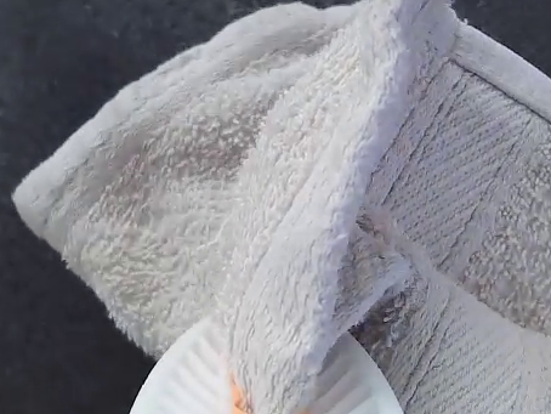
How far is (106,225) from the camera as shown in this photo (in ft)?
0.513

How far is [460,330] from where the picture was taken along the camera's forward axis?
152mm

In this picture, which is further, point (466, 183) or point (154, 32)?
point (154, 32)

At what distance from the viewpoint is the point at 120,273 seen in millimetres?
155

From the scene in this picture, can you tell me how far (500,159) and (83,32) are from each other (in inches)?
6.29

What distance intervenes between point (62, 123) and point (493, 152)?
5.80 inches

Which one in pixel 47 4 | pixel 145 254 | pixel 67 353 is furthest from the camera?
pixel 47 4

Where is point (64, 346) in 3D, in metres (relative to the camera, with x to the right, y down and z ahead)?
(-0.067, 0.045, 0.201)

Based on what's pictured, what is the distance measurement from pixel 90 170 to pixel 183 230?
27 millimetres

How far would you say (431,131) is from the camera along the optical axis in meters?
0.163

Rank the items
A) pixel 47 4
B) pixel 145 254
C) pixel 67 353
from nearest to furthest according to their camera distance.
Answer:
pixel 145 254, pixel 67 353, pixel 47 4

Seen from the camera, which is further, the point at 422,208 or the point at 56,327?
the point at 56,327

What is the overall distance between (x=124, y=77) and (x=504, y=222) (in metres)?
0.136

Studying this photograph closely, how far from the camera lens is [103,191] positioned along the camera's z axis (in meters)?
0.156

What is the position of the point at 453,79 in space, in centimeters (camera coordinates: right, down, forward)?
(4.6, -3.3, 16.4)

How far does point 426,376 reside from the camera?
0.147 metres

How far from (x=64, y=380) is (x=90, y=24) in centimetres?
13.1

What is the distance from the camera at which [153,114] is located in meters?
0.159

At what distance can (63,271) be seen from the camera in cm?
20.9

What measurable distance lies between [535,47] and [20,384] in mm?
196

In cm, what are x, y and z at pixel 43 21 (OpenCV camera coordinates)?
(-9.4, -7.5, 24.8)

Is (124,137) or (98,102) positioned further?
(98,102)

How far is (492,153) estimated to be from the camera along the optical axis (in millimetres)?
162
